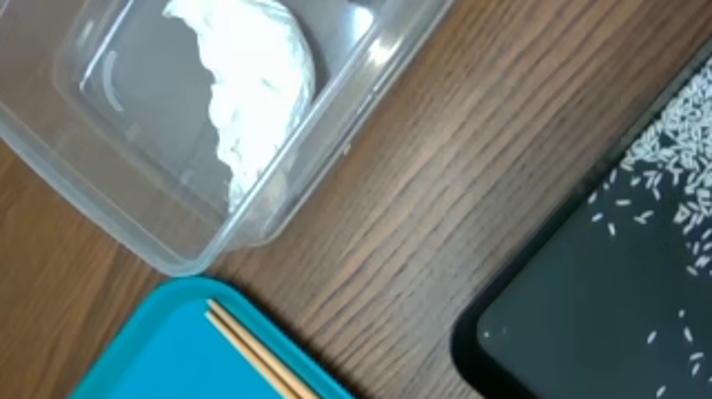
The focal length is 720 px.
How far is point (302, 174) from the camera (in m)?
0.41
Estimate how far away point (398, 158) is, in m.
0.41
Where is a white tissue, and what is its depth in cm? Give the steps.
Location: (253, 52)
Opposite edges: (212, 94), (311, 62)
Apparent size = sqrt((311 - 212)**2 + (94 - 62)**2) = 104 px
True size ~ 5.7 cm
Distance = focal length * true size / apparent size = 720 * 5.7 / 104 = 39.5 cm
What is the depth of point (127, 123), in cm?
45.4
